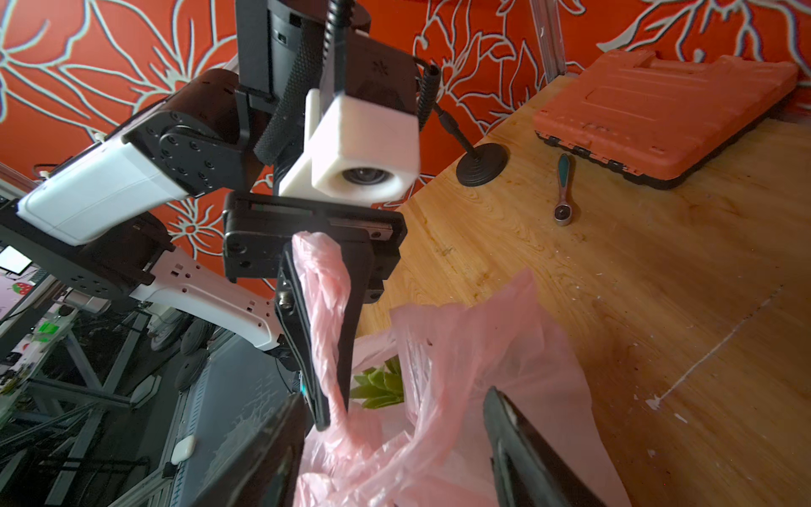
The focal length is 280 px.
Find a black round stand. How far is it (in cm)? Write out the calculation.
Location: (477, 170)
Edges: (473, 152), (492, 179)
Apparent span = √((492 - 473)² + (179 - 152)²) = 33 px
Actual span ≈ 7.5 cm
Depth = focal length · actual span / apparent span = 280 · 7.5 / 33 = 63.6 cm
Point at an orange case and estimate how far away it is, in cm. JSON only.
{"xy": [646, 113], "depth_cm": 42.5}
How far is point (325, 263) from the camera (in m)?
0.12
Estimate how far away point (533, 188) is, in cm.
53.6
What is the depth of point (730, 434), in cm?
25.8
